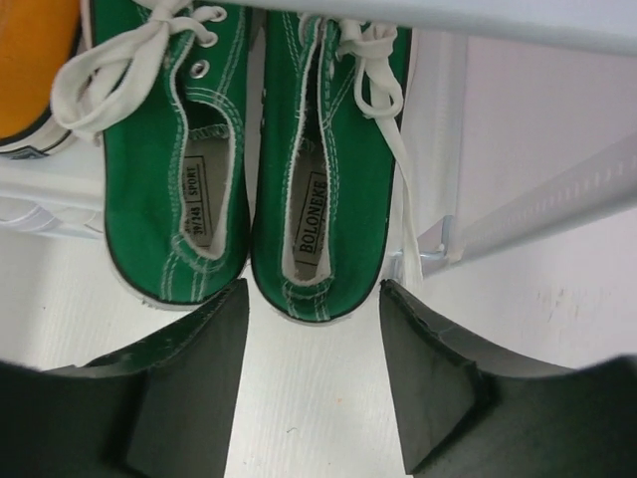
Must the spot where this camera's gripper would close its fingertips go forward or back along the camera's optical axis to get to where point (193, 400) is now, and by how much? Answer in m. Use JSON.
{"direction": "back", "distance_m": 0.066}

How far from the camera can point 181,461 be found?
0.263ft

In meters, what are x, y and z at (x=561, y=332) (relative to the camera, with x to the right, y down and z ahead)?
(0.224, 0.085, 0.355)

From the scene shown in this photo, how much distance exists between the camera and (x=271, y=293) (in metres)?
0.178

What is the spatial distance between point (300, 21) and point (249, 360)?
278 mm

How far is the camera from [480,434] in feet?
0.206

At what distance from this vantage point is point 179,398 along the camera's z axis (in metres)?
0.076

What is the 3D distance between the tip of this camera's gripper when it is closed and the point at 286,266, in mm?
28

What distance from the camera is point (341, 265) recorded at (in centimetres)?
17.7

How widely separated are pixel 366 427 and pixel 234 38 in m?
0.317

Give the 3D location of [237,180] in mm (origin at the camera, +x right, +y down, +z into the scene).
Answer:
(-37, -27, 176)

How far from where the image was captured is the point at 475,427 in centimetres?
6.3

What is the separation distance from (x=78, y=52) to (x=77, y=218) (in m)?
0.116

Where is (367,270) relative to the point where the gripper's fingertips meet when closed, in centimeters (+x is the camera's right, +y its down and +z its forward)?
(2.5, -0.3, 3.0)

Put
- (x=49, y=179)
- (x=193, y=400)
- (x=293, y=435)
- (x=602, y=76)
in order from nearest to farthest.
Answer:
(x=193, y=400)
(x=49, y=179)
(x=293, y=435)
(x=602, y=76)

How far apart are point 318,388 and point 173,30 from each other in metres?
0.294

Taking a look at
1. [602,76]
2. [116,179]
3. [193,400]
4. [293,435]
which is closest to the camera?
[193,400]

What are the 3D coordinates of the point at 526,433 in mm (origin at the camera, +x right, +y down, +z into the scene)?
(28, 26, 52)

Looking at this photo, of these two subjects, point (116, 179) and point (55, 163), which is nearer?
point (116, 179)

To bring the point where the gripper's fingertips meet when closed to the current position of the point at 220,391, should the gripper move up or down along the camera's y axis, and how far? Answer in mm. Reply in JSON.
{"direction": "down", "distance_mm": 25}

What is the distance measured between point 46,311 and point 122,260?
265 millimetres

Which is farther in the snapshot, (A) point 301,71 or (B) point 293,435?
(B) point 293,435

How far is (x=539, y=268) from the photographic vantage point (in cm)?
36.4

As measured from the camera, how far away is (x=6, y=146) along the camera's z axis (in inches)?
7.97

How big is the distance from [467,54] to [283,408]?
1.018ft

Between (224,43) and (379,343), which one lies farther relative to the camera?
(379,343)

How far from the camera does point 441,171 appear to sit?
0.221 meters
